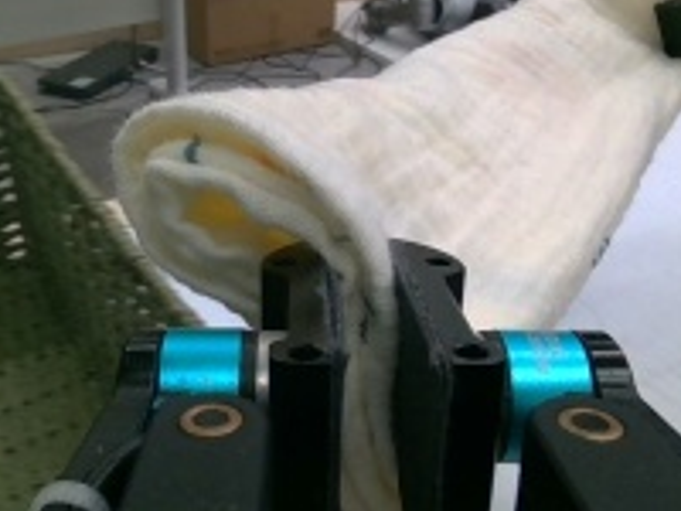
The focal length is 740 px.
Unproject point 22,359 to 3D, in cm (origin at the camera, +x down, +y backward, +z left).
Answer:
(5.3, -36.1, 16.1)

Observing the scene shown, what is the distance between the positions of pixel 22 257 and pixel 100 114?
1.868 metres

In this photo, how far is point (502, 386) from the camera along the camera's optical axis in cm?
7.8

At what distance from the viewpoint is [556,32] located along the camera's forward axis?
25.8cm

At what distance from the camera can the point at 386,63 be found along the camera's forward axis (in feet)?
8.518

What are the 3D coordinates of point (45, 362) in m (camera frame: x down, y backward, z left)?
(0.054, -0.359, 0.148)

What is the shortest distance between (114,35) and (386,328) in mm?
2556

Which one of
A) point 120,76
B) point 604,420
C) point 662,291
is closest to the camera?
point 604,420

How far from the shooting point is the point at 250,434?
2.63 inches

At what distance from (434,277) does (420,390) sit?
1.8cm

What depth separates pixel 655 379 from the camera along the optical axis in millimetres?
399

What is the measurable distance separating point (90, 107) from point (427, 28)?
1.220 m

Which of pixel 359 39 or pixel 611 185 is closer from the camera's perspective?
pixel 611 185

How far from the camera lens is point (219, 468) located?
0.204 feet

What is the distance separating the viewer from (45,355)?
14.32 inches

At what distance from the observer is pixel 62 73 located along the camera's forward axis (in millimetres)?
2281

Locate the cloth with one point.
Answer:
[481, 151]

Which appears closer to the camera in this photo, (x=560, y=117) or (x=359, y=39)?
(x=560, y=117)
